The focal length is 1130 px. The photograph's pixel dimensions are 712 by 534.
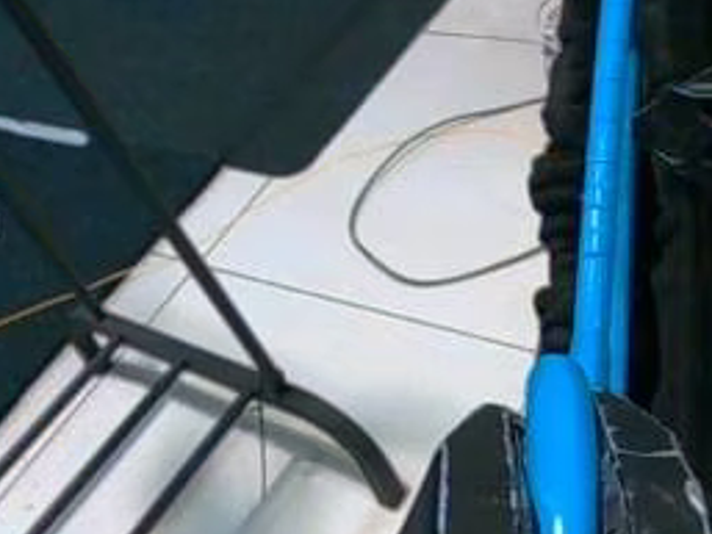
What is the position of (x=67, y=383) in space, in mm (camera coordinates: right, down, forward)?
(-332, 136, 1339)

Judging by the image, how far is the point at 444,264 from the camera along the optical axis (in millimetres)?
1327

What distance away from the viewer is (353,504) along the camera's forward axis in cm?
112.5

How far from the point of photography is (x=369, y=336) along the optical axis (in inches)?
50.47

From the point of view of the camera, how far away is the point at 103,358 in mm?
1331

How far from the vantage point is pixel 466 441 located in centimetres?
9.2

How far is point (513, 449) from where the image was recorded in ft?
0.301

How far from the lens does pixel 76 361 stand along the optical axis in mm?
1370

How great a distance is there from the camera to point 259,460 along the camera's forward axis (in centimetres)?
119.5

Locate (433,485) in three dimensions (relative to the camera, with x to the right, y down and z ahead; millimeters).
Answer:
(6, 17, 88)

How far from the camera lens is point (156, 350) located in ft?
3.926
